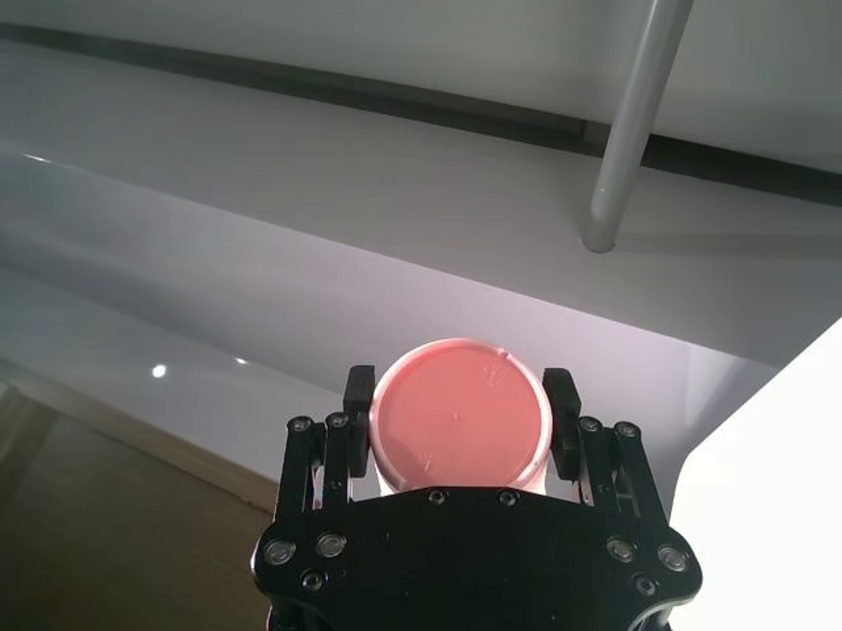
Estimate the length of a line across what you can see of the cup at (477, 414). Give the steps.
Real span: about 5.2 cm
Edges: (370, 414), (551, 414)
Span in the image = 551 - 370 = 181 px
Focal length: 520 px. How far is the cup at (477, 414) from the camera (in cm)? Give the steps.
Distance = focal length * real span / span in the image = 520 * 5.2 / 181 = 14.9 cm
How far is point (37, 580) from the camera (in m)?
0.988
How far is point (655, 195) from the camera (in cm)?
85.7
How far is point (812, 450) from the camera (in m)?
0.441
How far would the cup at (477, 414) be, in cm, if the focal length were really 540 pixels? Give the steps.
Distance = focal length * real span / span in the image = 540 * 5.2 / 181 = 15.5 cm
